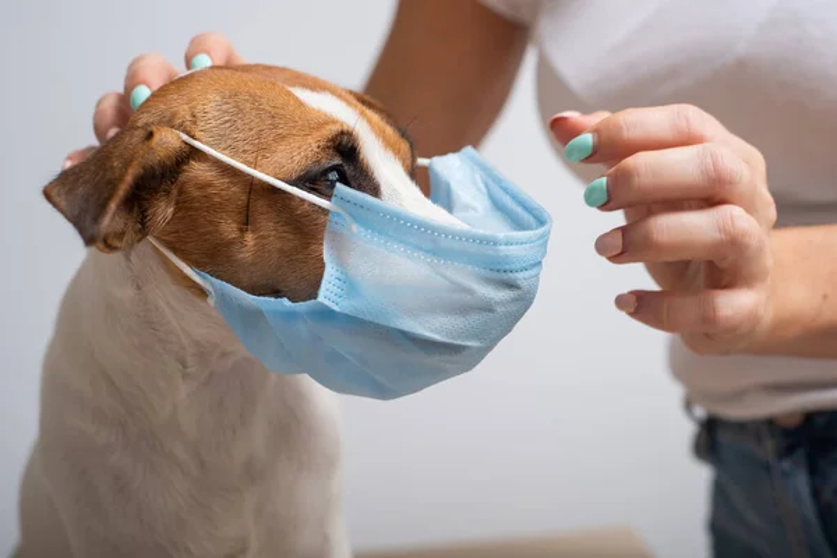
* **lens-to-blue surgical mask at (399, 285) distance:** 441 mm
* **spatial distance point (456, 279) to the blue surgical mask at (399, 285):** 20 mm
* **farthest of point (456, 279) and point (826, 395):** Point (826, 395)
